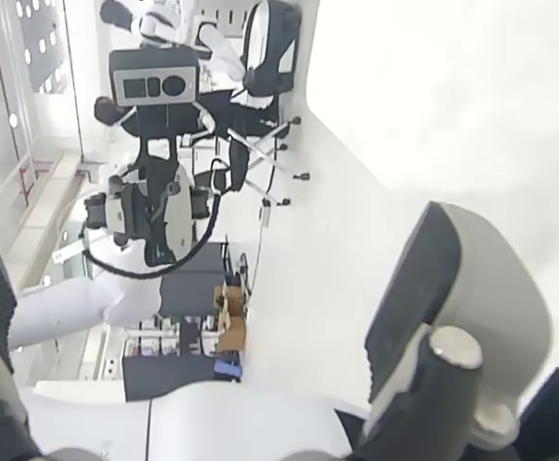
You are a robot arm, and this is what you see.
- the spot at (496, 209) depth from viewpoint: 34 centimeters
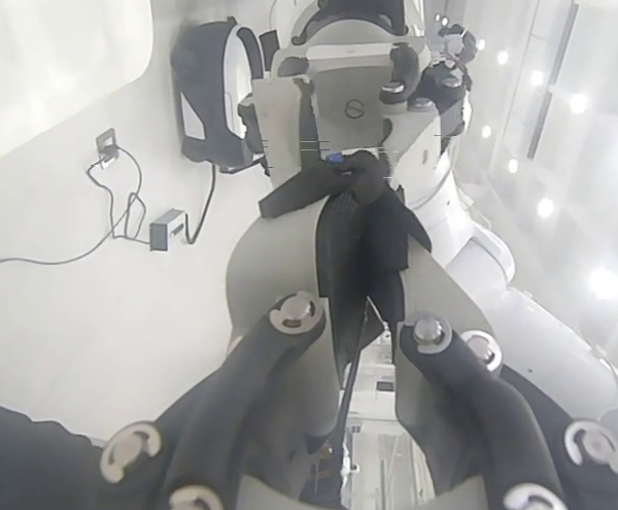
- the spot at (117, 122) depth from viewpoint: 179 centimeters
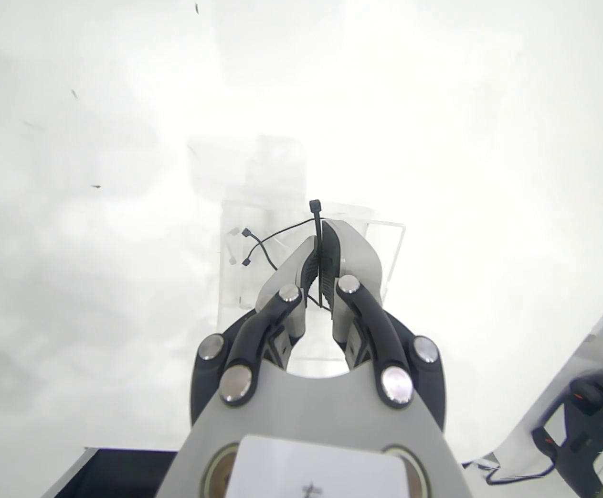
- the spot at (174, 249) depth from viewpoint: 15 centimeters
